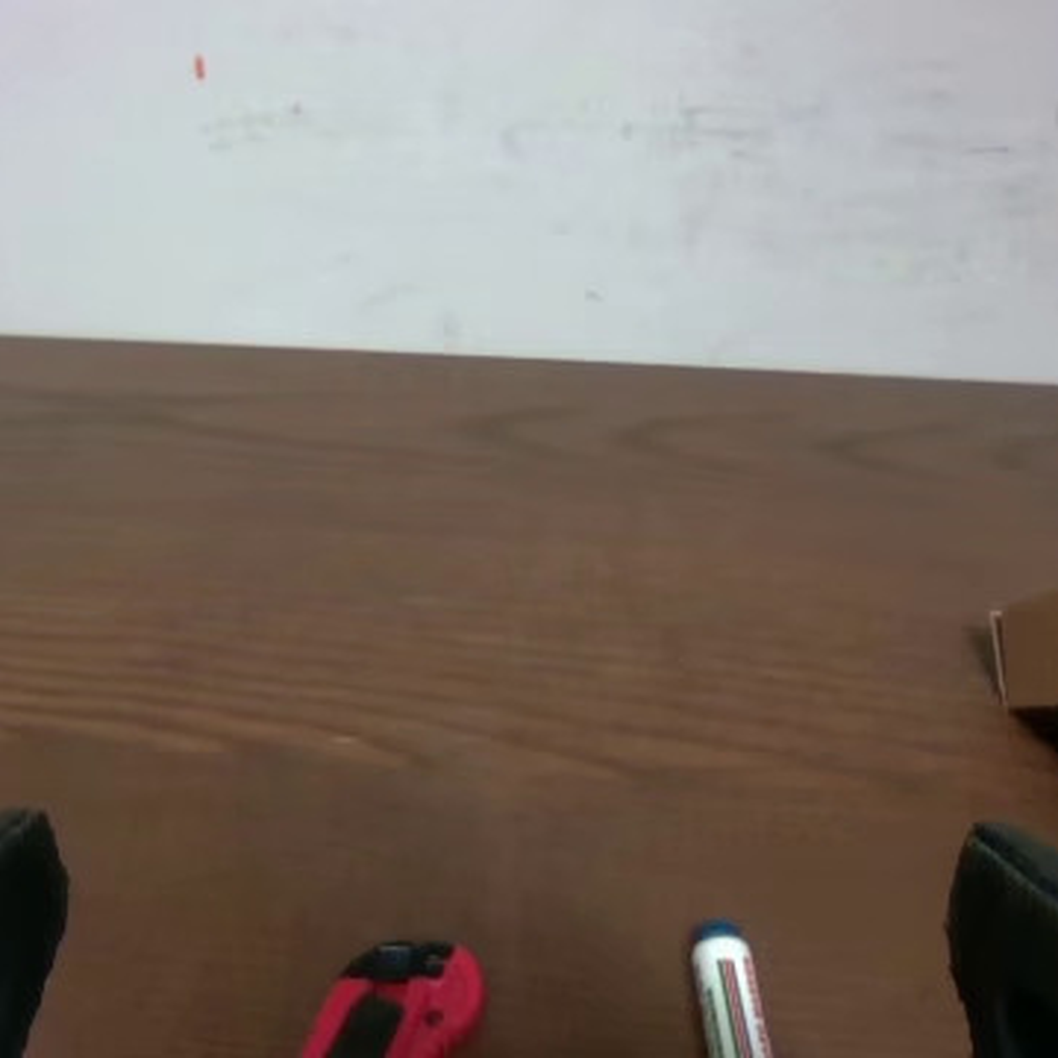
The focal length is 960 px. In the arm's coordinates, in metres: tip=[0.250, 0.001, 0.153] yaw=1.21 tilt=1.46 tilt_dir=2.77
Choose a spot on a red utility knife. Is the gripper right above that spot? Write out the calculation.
Red utility knife: pixel (404, 1009)
Going straight down, the gripper lands: below the image
Error right in the image ≈ -0.019 m
Error up in the image ≈ 0.075 m
Image right, in the arm's axes = (cos(yaw), sin(yaw)) = (cos(1.21), sin(1.21)) = (0.353, 0.936)
Image up, in the arm's axes = (-sin(yaw), cos(yaw)) = (-0.936, 0.353)
Move = error right * image right + error up * image up = -0.019 * (0.353, 0.936) + 0.075 * (-0.936, 0.353) = (-0.077, 0.009) m
Target = tip + move = (0.250, 0.001) + (-0.077, 0.009) = (0.173, 0.010) m
Length of the move = sqrt((-0.077)^2 + 0.009^2) = 0.078 m
Lined up (within 0.02 m)? 0.078 >= 0.02, so no
